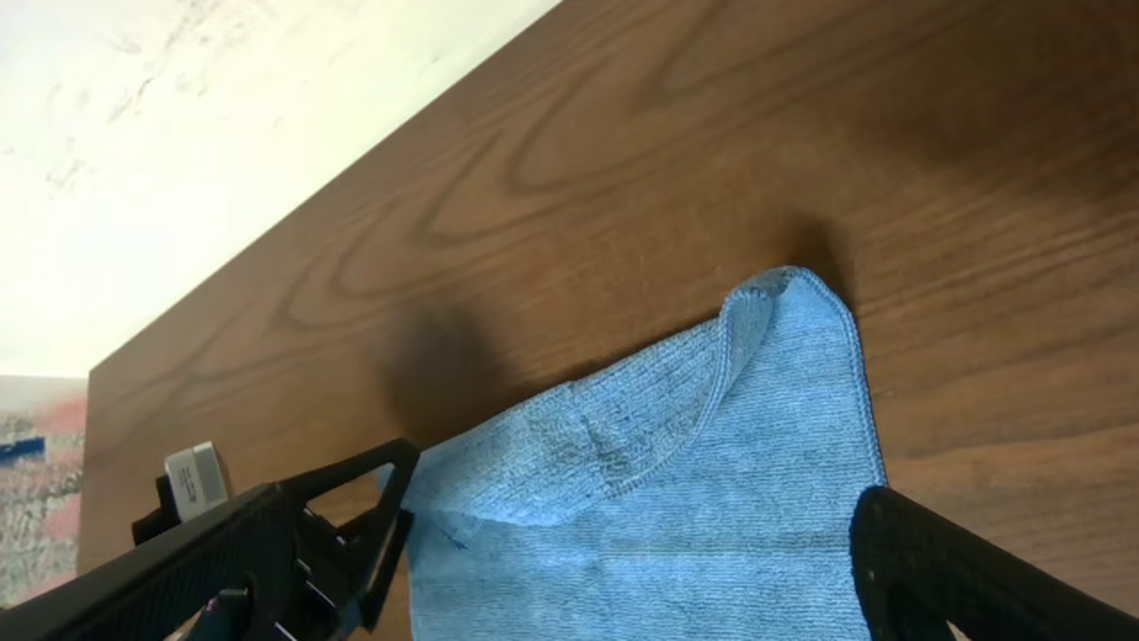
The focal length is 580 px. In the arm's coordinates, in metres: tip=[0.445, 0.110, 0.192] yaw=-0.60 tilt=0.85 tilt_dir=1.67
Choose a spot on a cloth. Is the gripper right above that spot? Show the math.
Cloth: pixel (712, 481)
Where the gripper would land: (830, 468)
Offset right in the picture: about -0.055 m
Offset up in the picture: about -0.008 m
Picture right, in the arm's axes = (cos(yaw), sin(yaw)) = (cos(-0.60), sin(-0.60)) = (0.825, -0.565)
Picture up, in the arm's axes = (-sin(yaw), cos(yaw)) = (0.565, 0.825)
Move = offset right * picture right + offset up * picture up = -0.055 * (0.825, -0.565) + (-0.008) * (0.565, 0.825) = (-0.050, 0.024) m
Target = tip + move = (0.445, 0.110) + (-0.050, 0.024) = (0.395, 0.134) m
Distance to move = sqrt((-0.050)^2 + 0.024^2) = 0.055 m
Lined up (within 0.02 m)? 0.055 >= 0.02, so no
